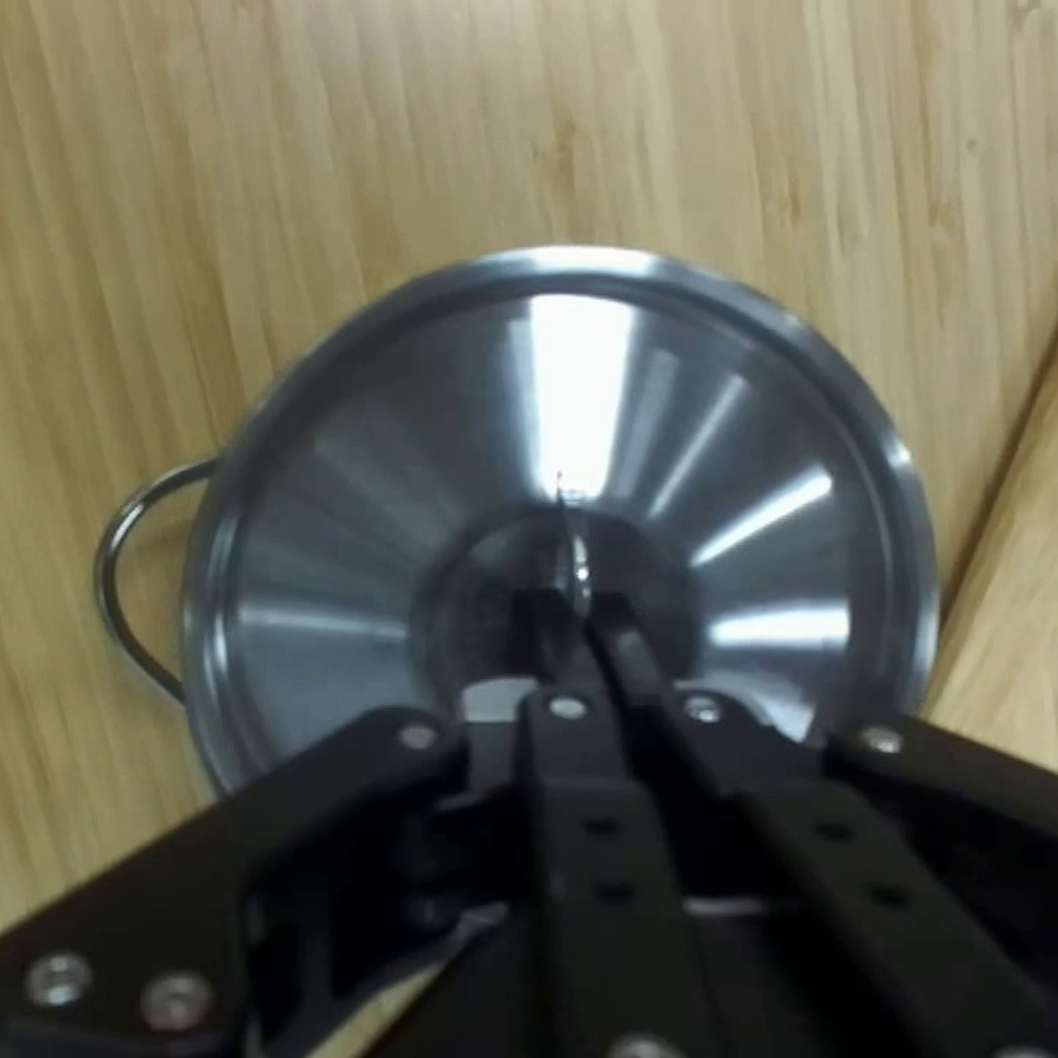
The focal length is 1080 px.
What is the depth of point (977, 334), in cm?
24.2
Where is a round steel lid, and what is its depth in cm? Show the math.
Position in the image: (579, 394)
Endpoints: (195, 535), (913, 471)
Apparent size = √((913 - 195)² + (535 - 471)²) = 721 px
Physical size ≈ 11.4 cm
Depth = focal length × physical size / apparent size = 1080 × 11.4 / 721 = 17.1 cm
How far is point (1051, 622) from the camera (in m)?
0.25
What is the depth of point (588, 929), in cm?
8.3
